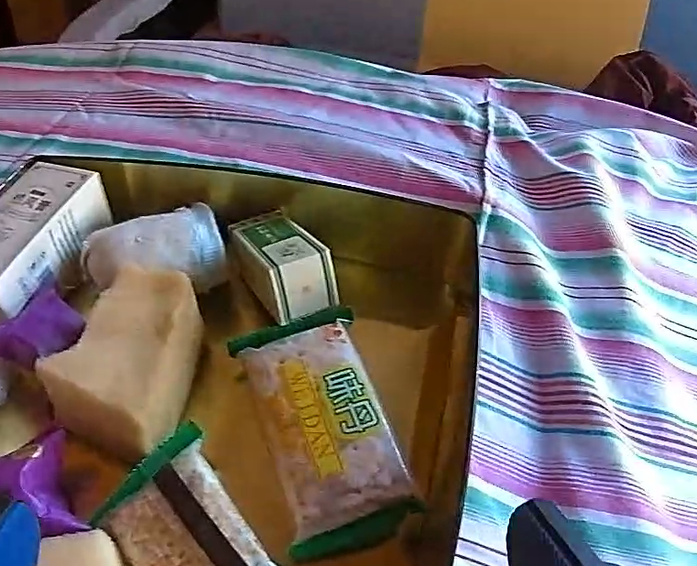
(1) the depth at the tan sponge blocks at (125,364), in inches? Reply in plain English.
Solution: The tan sponge blocks at (125,364) is at a depth of 9.1 inches.
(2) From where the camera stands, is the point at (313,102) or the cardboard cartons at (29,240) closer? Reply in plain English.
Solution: Comparing how far the point at (313,102) and the cardboard cartons at (29,240) are from the camera, the nearer is the cardboard cartons at (29,240).
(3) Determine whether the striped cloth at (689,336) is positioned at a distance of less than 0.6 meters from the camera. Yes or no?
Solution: yes
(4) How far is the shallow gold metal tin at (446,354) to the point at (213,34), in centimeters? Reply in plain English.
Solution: Measured point to point, the shallow gold metal tin at (446,354) and the point at (213,34) are 87.8 centimeters apart.
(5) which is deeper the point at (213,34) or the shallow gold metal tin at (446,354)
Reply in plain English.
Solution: In terms of distance to the camera, between the point at (213,34) and the shallow gold metal tin at (446,354) the larger belongs to the point at (213,34).
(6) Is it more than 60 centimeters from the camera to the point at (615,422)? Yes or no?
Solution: no
